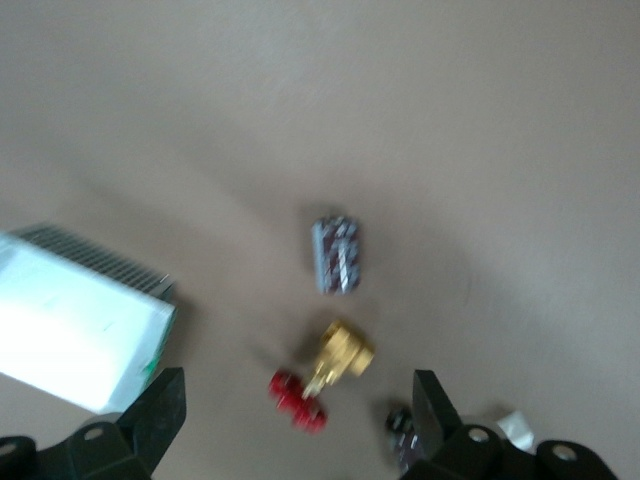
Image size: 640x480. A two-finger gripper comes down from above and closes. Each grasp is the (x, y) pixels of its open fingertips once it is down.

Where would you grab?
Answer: [[302, 253], [372, 248]]

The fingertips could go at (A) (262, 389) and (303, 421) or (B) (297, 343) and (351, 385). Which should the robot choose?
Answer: B

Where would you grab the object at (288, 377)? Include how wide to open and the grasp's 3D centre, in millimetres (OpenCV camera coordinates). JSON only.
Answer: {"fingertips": [[303, 347], [345, 380]], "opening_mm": 42, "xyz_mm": [1, 90, 289]}

